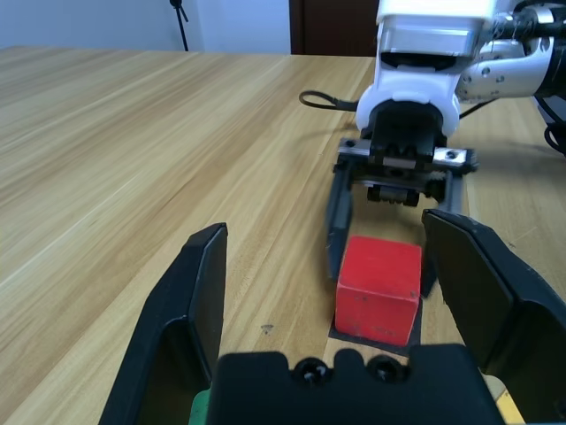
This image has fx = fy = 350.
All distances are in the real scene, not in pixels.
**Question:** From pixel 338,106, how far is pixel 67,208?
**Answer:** Approx. 0.327 m.

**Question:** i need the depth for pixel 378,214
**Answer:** Approx. 0.281 m.

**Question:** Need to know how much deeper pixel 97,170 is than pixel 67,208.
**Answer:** Approx. 0.053 m.

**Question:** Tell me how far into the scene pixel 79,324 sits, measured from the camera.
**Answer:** Approx. 0.211 m.

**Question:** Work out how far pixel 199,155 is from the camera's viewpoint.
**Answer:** Approx. 0.376 m.

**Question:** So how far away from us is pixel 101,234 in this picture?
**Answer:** Approx. 0.278 m.

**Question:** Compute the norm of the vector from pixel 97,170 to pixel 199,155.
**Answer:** Approx. 0.107 m.

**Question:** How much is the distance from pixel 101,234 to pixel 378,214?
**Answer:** Approx. 0.224 m.

